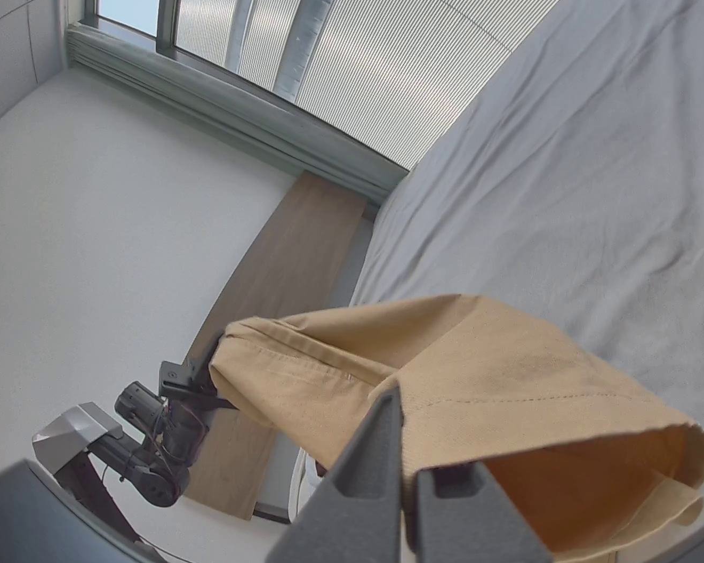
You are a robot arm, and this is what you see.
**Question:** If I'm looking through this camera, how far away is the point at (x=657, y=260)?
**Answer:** 5.7 in

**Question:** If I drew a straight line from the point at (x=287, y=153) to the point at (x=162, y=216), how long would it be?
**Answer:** 26.7 in

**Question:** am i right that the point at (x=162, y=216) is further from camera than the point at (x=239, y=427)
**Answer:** yes

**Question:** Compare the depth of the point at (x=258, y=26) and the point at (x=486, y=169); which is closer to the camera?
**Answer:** the point at (x=486, y=169)

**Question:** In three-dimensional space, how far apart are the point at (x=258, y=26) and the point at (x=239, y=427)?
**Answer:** 65.5 in

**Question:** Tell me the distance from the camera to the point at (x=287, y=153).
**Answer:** 53.3 in

